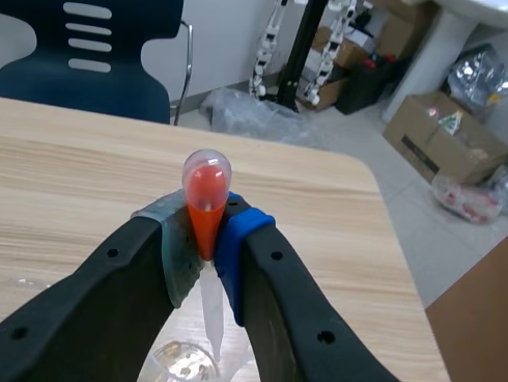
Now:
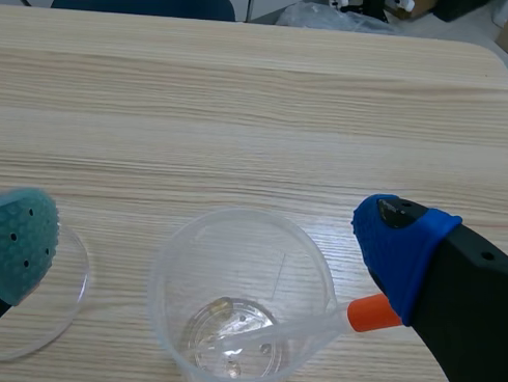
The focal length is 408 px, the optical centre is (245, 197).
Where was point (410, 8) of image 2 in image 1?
[315, 102]
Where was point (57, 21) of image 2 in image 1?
[32, 114]
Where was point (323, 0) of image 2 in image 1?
[244, 88]
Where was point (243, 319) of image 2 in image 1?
[188, 356]
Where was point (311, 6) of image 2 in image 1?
[233, 92]
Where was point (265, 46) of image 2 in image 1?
[203, 148]
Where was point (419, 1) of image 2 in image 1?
[323, 97]
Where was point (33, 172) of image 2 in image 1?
[19, 242]
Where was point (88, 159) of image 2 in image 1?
[65, 233]
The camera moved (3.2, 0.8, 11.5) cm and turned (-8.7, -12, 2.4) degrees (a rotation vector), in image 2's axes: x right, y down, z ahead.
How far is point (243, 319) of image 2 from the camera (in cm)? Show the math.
In image 1: (188, 356)
Lens distortion: small
Corrected for the turn = (188, 356) rotated by (8.7, 12, -2.4) degrees = (280, 288)
Parallax in x = 280 - 243 = 37 px
Pixels from centre = 280 - 245 = 35 px
Depth = (focal length × move right - pixels from centre × move ahead) / parallax = (408 × 3.2 - 35 × 11.5) / 37 = (1305.6 - 402.5) / 37 = 903.1 / 37 = 24.4 cm
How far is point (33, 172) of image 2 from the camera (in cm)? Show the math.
In image 1: (19, 242)
Lens distortion: small
Corrected for the turn = (19, 242) rotated by (8.7, 12, -2.4) degrees = (122, 185)
Parallax in x = 122 - 33 = 89 px
Pixels from centre = 122 - 245 = -123 px
Depth = (focal length × move right - pixels from centre × move ahead) / parallax = (408 × 3.2 - (-123) × 11.5) / 89 = (1305.6 - (-1414.5)) / 89 = 2720.1 / 89 = 30.6 cm
